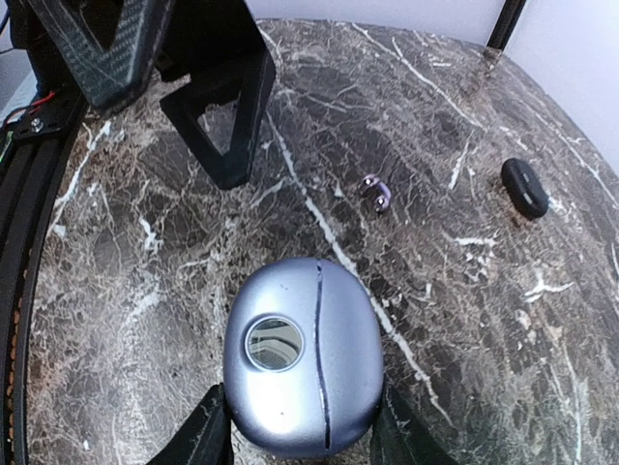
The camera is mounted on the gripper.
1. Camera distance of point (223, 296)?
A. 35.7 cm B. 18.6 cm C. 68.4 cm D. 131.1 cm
B.
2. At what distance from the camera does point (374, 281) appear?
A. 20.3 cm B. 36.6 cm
A.
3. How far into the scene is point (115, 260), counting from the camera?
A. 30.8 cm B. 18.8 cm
B.
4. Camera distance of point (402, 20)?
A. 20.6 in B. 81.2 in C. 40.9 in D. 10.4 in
A.
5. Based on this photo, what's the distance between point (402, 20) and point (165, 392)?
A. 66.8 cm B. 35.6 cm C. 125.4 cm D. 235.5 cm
A.
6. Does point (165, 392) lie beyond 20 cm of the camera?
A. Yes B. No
B.
